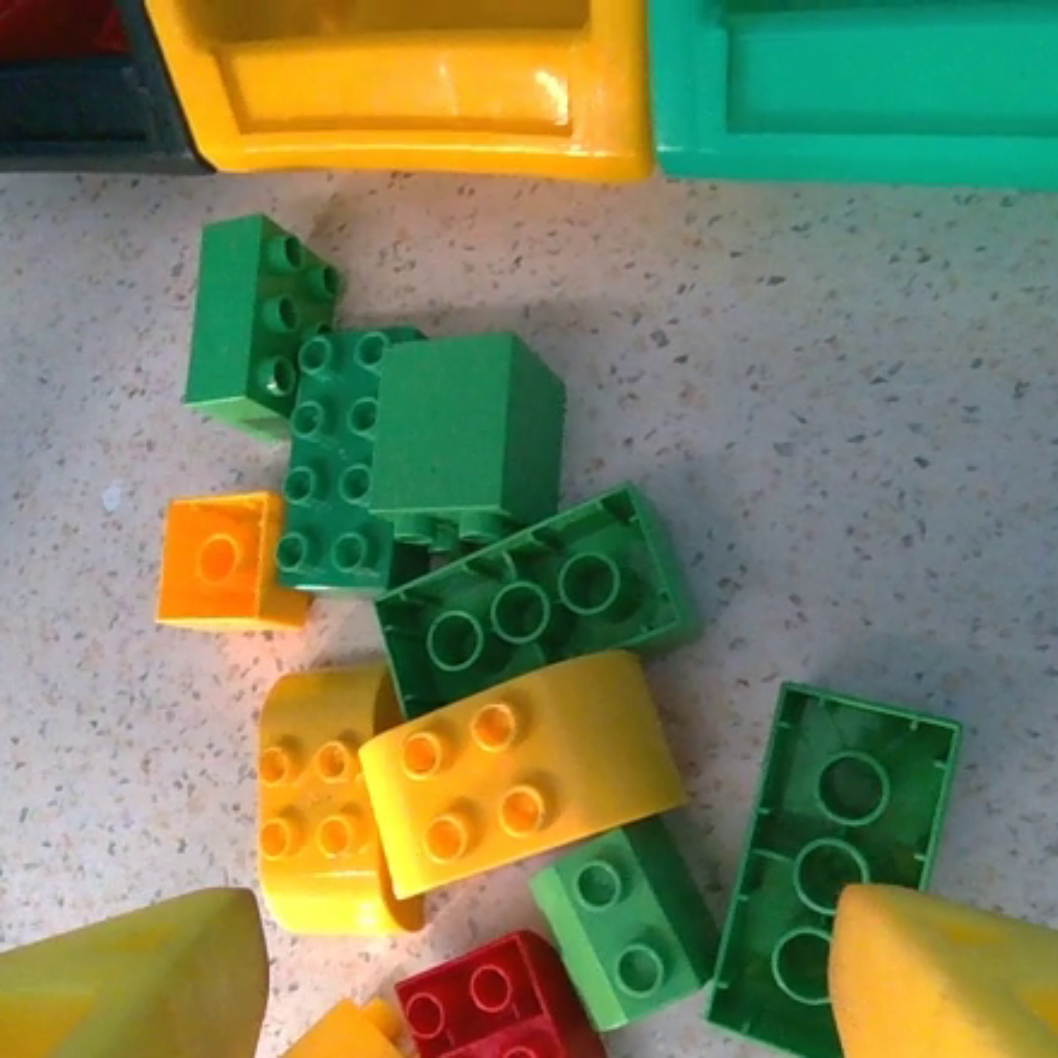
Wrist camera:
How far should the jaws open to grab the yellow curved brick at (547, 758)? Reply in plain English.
The width across the yellow curved brick at (547, 758) works out to 31 millimeters.
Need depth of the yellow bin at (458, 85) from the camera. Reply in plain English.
In camera coordinates, the yellow bin at (458, 85) has a depth of 199 millimeters.
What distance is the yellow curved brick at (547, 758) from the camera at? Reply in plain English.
The z-distance from the camera to the yellow curved brick at (547, 758) is 171 millimeters.
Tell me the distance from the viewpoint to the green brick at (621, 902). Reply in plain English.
In this image, the depth of the green brick at (621, 902) is roughly 171 millimeters.
